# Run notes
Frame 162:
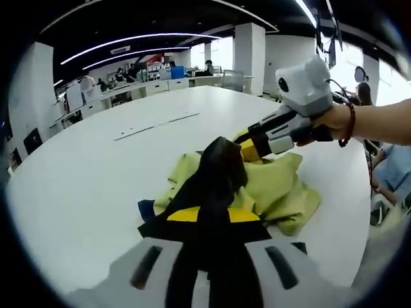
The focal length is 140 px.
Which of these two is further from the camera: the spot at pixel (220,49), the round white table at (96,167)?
It's the spot at pixel (220,49).

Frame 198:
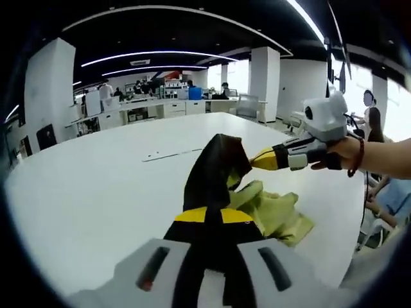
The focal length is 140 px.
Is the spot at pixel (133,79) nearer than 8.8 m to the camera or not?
yes

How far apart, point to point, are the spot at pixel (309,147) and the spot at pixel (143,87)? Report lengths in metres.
They're about 5.85 m apart.

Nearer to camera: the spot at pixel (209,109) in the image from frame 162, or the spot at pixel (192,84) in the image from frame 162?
The closer one is the spot at pixel (209,109) in the image from frame 162.

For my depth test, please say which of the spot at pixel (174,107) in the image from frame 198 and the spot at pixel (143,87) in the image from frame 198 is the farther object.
The spot at pixel (143,87) in the image from frame 198 is further.

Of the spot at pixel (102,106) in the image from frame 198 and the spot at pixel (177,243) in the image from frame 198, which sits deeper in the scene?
It would be the spot at pixel (102,106) in the image from frame 198.

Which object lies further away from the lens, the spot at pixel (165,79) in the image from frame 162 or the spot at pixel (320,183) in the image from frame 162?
My answer is the spot at pixel (165,79) in the image from frame 162.

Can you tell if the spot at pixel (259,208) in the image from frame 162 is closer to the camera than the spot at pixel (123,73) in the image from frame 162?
yes

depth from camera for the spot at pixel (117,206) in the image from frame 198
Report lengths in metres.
Approximately 0.22 m.

